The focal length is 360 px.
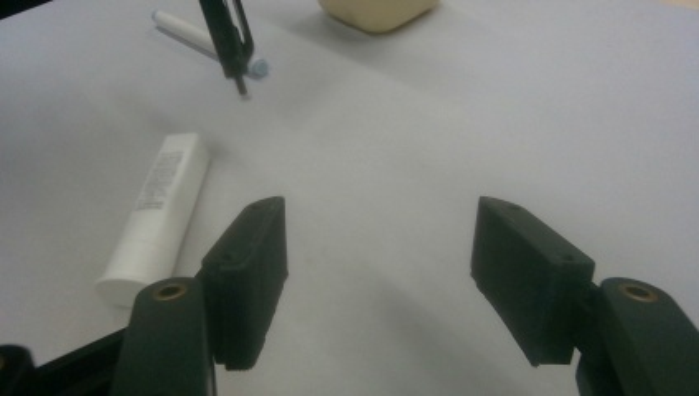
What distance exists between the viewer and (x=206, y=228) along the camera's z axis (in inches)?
6.96

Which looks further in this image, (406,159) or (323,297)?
(406,159)

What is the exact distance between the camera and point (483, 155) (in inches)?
7.43

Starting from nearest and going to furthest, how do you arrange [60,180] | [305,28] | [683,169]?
[683,169]
[60,180]
[305,28]

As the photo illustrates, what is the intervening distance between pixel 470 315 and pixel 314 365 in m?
0.063

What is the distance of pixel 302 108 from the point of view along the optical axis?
225 millimetres

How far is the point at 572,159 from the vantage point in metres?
0.182

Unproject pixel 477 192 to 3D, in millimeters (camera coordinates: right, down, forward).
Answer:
(63, -3, 175)

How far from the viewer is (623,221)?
15.8 cm

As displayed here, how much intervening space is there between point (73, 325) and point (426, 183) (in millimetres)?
171

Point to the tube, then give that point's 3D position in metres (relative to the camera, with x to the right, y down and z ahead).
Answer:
(157, 215), at (-0.084, 0.008, 0.156)

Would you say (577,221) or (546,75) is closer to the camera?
(577,221)

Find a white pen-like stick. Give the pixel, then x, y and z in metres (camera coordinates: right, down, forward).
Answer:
[192, 35], at (-0.124, -0.128, 0.282)

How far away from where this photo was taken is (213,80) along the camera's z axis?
0.254m

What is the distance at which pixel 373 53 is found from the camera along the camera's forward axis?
25.3 cm

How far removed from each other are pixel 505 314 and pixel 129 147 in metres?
0.226

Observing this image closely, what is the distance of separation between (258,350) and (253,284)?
16 mm

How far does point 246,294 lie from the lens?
0.221ft

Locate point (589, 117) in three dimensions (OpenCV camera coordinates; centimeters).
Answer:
(13.3, -4.4, 19.7)
